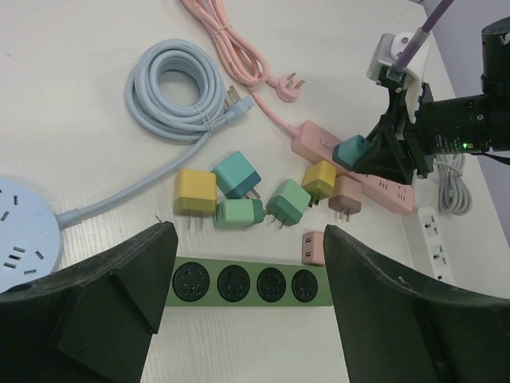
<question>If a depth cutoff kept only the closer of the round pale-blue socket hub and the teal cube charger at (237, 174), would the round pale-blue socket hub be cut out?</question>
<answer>no</answer>
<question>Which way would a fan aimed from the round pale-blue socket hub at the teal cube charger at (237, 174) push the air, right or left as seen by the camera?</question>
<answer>right</answer>
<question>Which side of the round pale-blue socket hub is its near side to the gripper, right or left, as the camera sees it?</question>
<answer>right</answer>
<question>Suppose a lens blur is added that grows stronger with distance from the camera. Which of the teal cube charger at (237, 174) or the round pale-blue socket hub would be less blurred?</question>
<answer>the round pale-blue socket hub</answer>
